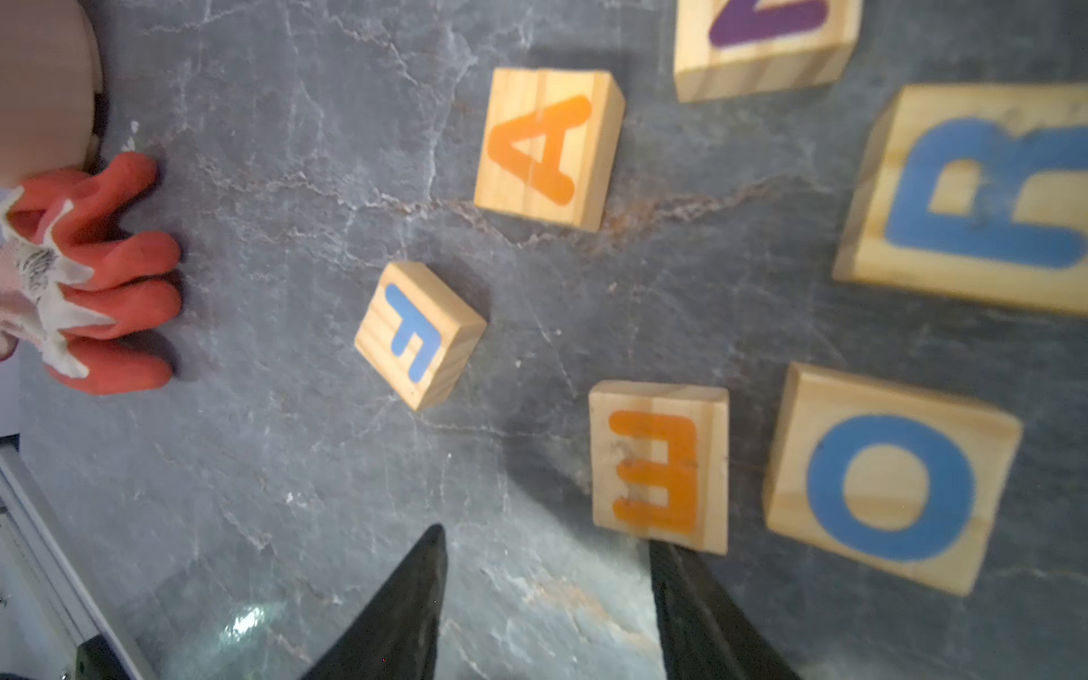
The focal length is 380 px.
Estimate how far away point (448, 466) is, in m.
0.122
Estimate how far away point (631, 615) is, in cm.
10.1
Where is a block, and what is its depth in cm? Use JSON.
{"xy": [889, 459], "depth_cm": 6.6}
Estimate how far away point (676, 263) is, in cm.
8.8
